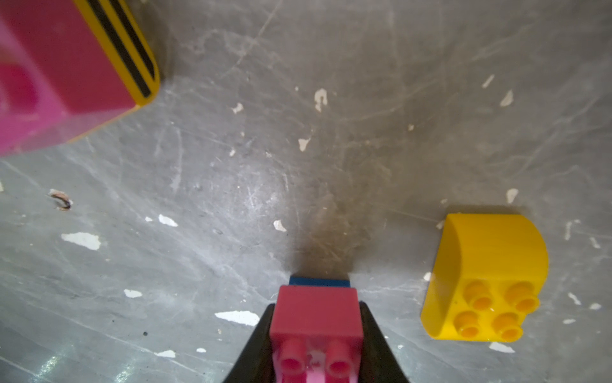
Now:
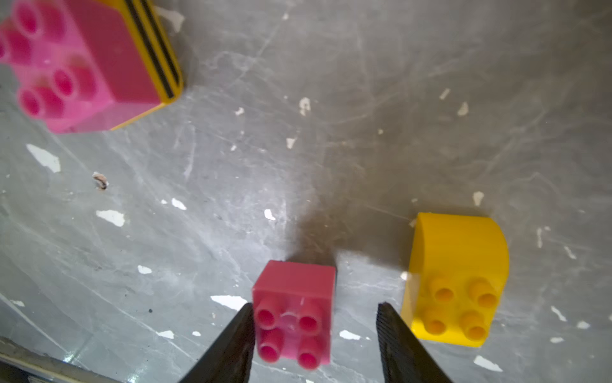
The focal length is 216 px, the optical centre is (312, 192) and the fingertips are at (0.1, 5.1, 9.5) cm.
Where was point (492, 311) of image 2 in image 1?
[528, 311]
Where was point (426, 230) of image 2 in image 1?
[461, 235]
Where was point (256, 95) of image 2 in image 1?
[259, 87]
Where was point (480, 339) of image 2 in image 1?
[510, 338]
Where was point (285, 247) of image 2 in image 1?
[299, 259]
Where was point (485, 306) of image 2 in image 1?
[522, 309]
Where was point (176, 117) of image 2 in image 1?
[154, 117]
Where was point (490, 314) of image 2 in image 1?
[524, 314]
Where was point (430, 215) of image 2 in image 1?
[461, 217]
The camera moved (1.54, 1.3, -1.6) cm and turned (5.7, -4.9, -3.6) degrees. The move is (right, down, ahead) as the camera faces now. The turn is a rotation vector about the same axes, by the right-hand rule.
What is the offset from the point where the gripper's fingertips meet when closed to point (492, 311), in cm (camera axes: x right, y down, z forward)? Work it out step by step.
In image 1: (528, 311)
Lens distortion: small
With the camera's turn undone = (528, 311) rotated by (-5.7, 4.9, 3.6) degrees = (576, 372)
Parallax in x = 576 - 492 = 84 px
Pixels from centre = 576 - 312 = 264 px
Depth = (focal length * move right - pixels from centre * move ahead) / parallax = (216 * 1.54 - 264 * (-1.6)) / 84 = (332.64 - (-422.4)) / 84 = 755.04 / 84 = 9.0 cm
Right of the camera ~ 7.5 cm
Down from the camera ~ 4.6 cm
From the fingertips = (right, down, depth) - fingertips = (7.5, 4.6, 9.0) - (0.1, 5.1, 9.5) = (7.4, -0.5, -0.5) cm
Between the fingers? no
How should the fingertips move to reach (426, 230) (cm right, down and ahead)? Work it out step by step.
In image 1: (461, 235)
Lens distortion: small
With the camera's turn undone = (461, 235) rotated by (-5.7, 4.9, 3.6) degrees = (491, 273)
Parallax in x = 491 - 426 = 65 px
Pixels from centre = 491 - 312 = 179 px
Depth = (focal length * move right - pixels from centre * move ahead) / parallax = (216 * 1.54 - 179 * (-1.6)) / 65 = (332.64 - (-286.4)) / 65 = 619.04 / 65 = 9.5 cm
Right of the camera = (x - centre x) * depth / focal length = (426 - 312) * 9.5 / 216 = 5.0 cm
Down from the camera = (y - centre y) * depth / focal length = (230 - 192) * 9.5 / 216 = 1.7 cm
From the fingertips = (right, down, depth) - fingertips = (5.0, 1.7, 9.5) - (0.1, 5.1, 9.5) = (4.9, -3.4, 0.0) cm
Between the fingers? no
